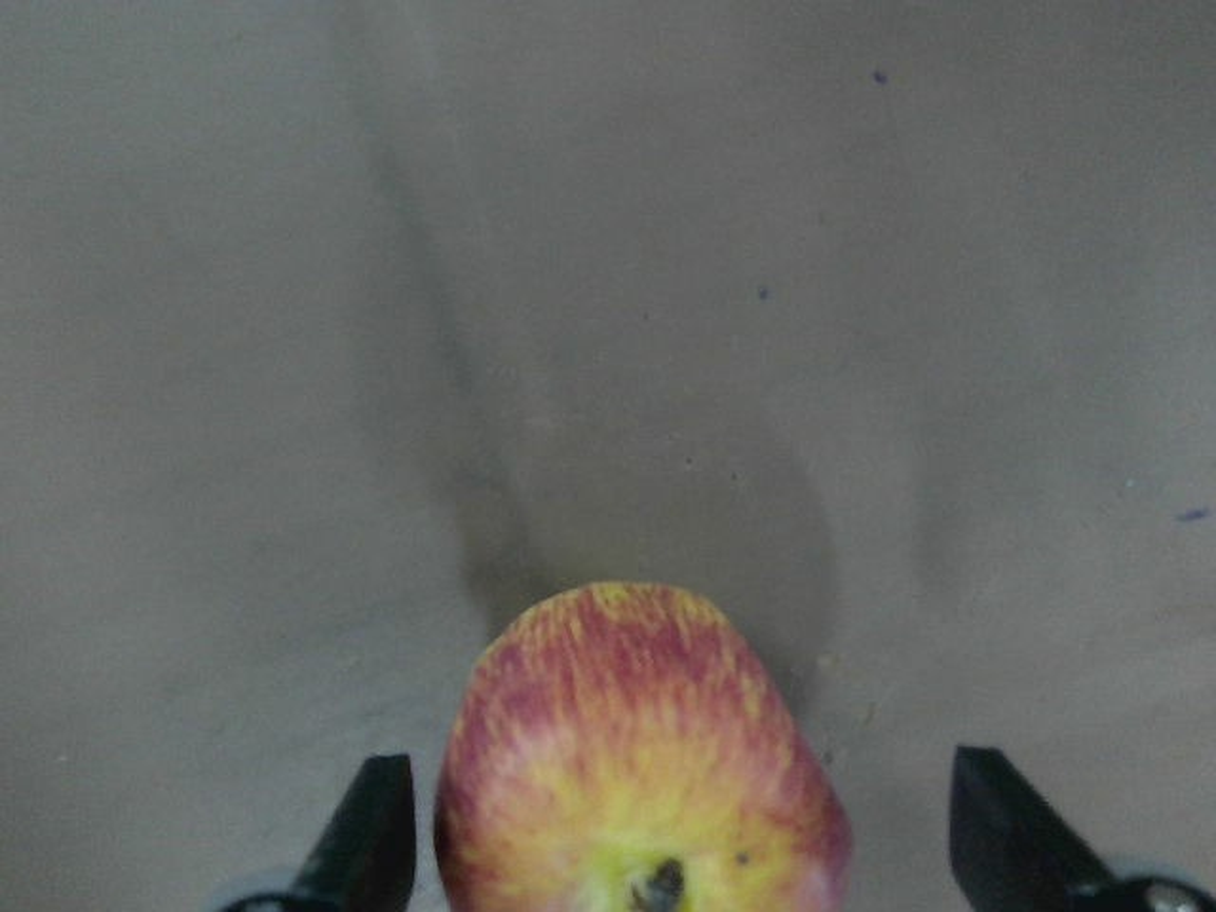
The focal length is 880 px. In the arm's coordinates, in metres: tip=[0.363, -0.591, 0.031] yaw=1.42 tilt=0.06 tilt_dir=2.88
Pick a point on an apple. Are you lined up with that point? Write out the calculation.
Apple: at (631, 770)
Going straight down, the gripper lands at: (679, 780)
Error right in the image ≈ -0.010 m
Error up in the image ≈ 0.019 m
Image right, in the arm's axes = (cos(yaw), sin(yaw)) = (cos(1.42), sin(1.42)) = (0.150, 0.989)
Image up, in the arm's axes = (-sin(yaw), cos(yaw)) = (-0.989, 0.150)
Move = error right × image right + error up × image up = -0.010 × (0.150, 0.989) + 0.019 × (-0.989, 0.150) = (-0.020, -0.007) m
New position = tip + move = (0.363, -0.591) + (-0.020, -0.007) = (0.343, -0.598) m
Distance to move = √((-0.020)² + (-0.007)²) = 0.021 m
Lined up (within 0.02 m)? 0.021 ≥ 0.02, so no
